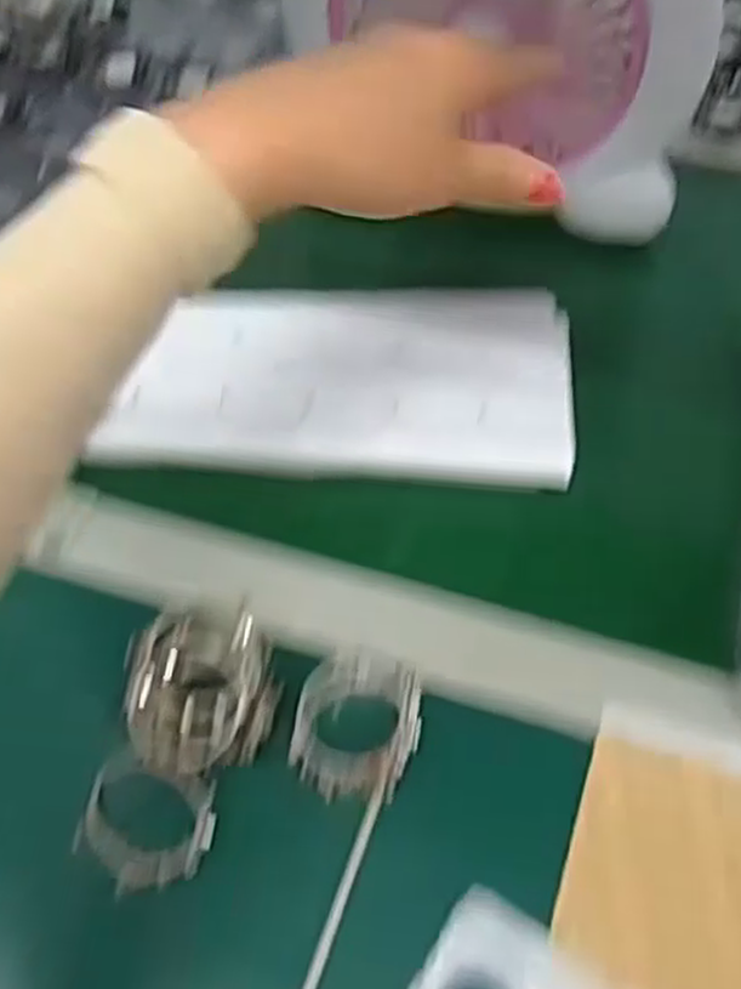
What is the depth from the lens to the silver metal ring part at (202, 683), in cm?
38.9
